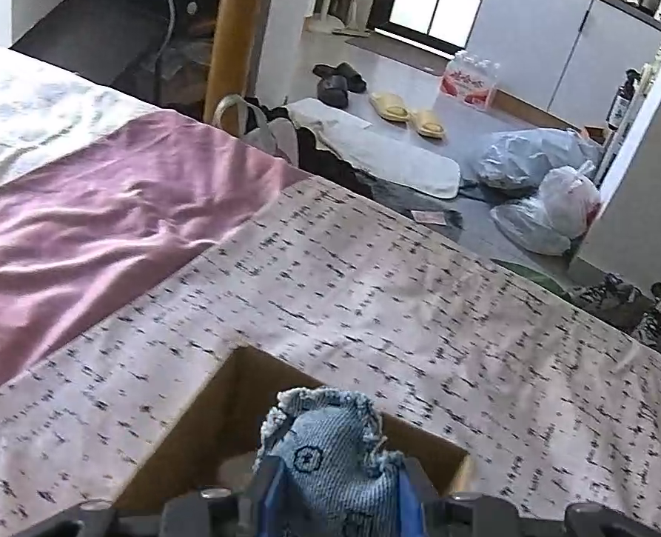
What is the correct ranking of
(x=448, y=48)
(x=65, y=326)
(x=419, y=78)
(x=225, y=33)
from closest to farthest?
(x=65, y=326) < (x=225, y=33) < (x=419, y=78) < (x=448, y=48)

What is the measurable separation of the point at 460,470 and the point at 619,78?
2.394m

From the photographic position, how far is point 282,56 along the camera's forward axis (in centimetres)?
172.8

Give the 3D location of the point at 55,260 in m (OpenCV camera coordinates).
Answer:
(-0.256, -0.014, 0.470)

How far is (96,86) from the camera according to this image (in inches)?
29.45

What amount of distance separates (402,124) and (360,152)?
0.399 m

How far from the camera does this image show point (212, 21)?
4.151ft

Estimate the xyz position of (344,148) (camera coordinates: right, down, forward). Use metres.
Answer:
(0.043, -0.376, 1.699)

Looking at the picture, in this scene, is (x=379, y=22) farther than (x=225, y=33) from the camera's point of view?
Yes

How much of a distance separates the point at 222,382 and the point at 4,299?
253 mm

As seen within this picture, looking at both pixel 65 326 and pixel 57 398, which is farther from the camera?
pixel 65 326

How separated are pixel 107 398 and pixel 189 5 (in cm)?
118.6

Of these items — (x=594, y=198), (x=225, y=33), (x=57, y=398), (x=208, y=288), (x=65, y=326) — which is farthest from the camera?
(x=594, y=198)

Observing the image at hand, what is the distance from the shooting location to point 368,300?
1.685 feet

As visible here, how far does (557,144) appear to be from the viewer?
154.2 centimetres

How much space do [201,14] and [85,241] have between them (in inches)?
39.29

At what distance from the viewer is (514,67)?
92.45 inches

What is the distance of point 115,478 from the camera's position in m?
0.310

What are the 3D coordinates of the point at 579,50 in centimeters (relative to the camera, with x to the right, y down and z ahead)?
(109.0, -100.6, 215.1)

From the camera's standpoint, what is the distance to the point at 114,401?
35.9 cm

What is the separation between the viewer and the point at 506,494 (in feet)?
1.214

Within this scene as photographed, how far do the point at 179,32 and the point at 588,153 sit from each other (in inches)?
47.15
